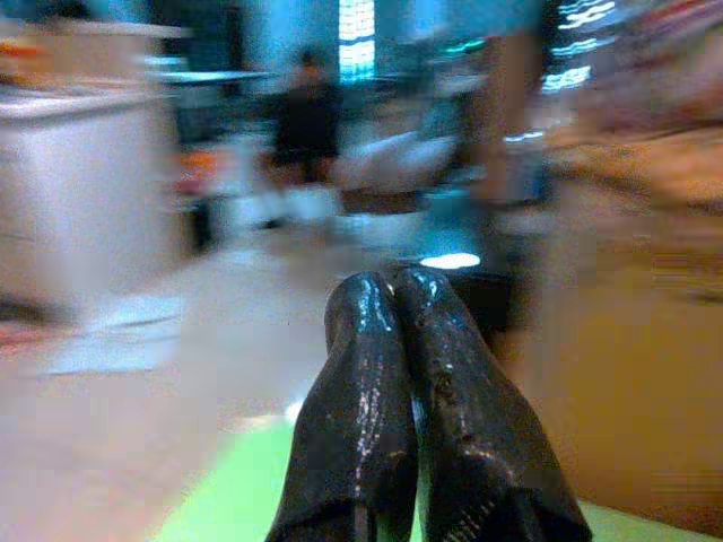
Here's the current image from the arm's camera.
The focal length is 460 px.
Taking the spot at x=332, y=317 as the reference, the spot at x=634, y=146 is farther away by 14.1 inches.
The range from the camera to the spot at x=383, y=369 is 2.6 inches.
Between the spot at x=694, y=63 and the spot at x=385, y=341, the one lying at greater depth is the spot at x=694, y=63.
